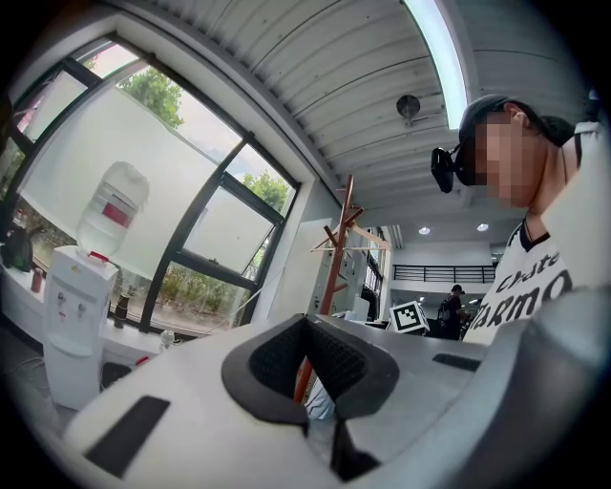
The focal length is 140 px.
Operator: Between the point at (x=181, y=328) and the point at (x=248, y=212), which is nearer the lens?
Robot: the point at (x=181, y=328)
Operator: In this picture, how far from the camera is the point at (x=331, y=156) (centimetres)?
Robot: 181 cm
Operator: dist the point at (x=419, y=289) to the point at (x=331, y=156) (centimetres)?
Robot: 527 cm
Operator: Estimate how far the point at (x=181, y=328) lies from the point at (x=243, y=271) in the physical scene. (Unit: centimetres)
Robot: 86 cm
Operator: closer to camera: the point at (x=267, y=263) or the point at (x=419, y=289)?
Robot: the point at (x=267, y=263)
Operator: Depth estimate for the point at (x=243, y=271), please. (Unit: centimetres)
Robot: 156 cm
